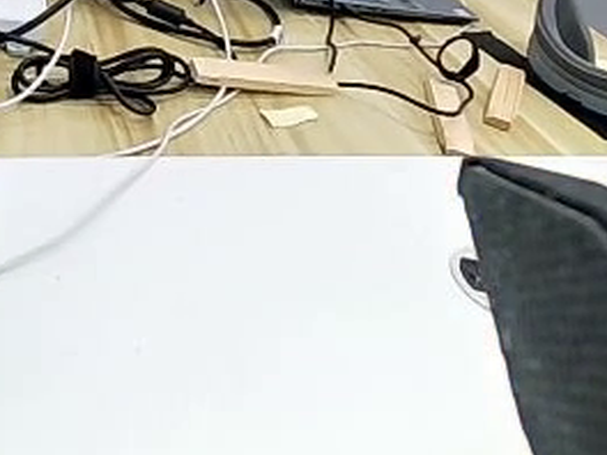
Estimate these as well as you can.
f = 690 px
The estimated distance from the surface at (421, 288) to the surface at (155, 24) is 0.340m.
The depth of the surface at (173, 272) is 0.378m.
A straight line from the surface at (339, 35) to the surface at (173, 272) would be 0.406m long.
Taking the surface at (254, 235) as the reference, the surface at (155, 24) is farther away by 0.176m.
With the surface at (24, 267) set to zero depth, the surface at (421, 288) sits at 0.087m.
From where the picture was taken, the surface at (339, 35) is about 0.701m away.
